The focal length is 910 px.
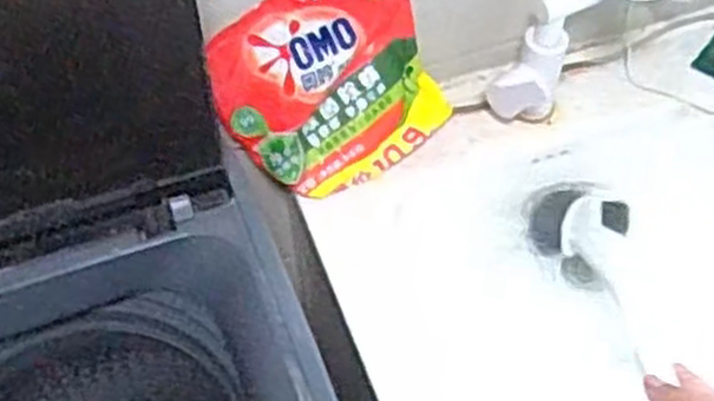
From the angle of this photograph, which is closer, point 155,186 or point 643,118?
point 155,186

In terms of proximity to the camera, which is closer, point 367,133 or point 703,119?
point 367,133

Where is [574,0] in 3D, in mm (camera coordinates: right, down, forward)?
(230, -212, 969)

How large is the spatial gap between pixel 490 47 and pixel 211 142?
410mm

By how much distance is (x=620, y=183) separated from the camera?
3.596ft

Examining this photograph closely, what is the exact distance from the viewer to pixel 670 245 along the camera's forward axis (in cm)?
108.0

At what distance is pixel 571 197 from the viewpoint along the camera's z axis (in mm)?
1085

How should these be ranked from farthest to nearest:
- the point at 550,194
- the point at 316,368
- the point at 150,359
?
the point at 150,359, the point at 550,194, the point at 316,368

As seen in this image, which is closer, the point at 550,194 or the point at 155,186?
the point at 155,186

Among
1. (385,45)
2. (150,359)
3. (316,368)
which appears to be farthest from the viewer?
(150,359)

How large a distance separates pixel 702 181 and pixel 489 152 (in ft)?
0.829

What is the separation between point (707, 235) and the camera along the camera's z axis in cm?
107.3

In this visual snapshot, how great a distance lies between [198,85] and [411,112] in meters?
0.298

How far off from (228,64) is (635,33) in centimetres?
55.1

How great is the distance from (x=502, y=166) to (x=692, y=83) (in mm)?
272

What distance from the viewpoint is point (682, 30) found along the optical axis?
1179 millimetres

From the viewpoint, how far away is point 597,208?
1.097 metres

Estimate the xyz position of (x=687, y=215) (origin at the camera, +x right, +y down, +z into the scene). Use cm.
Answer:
(38.8, 1.7, 108.1)

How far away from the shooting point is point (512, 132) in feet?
3.576

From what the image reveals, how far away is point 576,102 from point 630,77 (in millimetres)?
86

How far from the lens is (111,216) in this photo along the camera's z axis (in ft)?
2.801

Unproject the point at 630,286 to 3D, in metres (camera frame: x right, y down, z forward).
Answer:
(0.315, 0.098, 1.061)

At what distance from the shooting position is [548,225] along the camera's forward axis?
1.080 m
